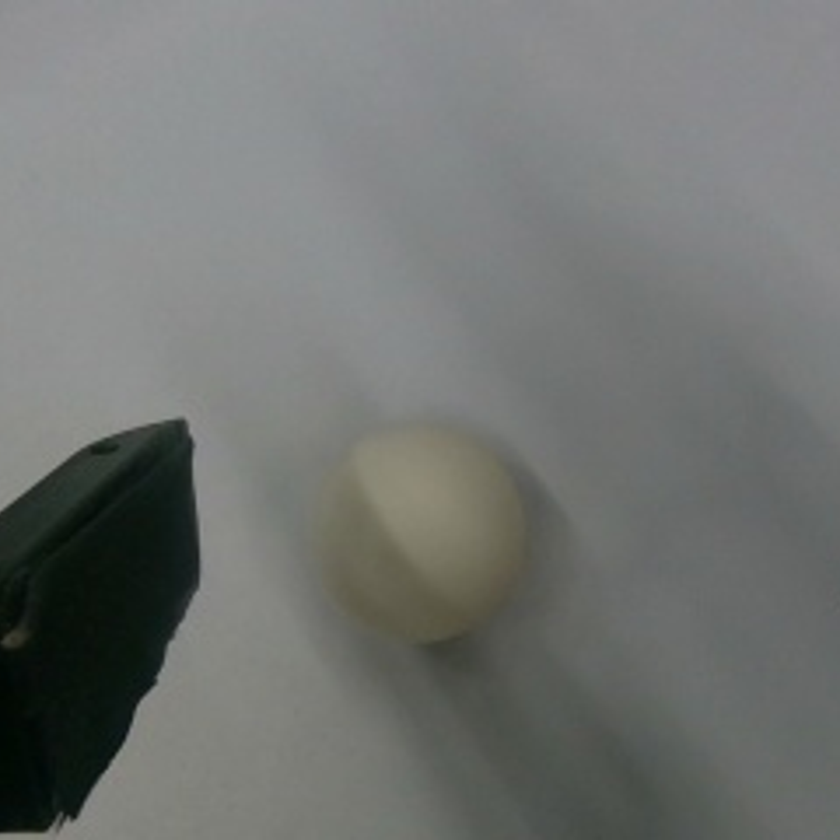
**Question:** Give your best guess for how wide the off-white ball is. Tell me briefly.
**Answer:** The span of the off-white ball from edge to edge is 3.7 cm.

